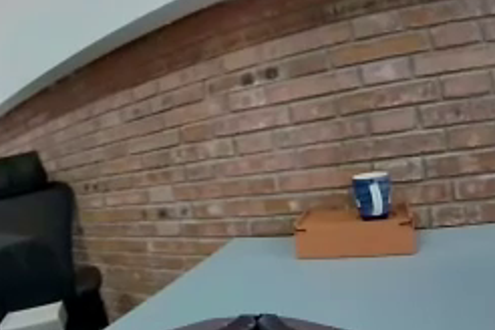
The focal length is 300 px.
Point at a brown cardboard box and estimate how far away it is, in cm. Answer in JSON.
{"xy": [326, 232], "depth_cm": 60.2}
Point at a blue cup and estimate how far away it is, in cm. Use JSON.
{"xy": [371, 190], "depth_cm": 56.2}
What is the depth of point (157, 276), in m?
1.047
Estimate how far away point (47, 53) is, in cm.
95.9
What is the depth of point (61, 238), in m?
1.139
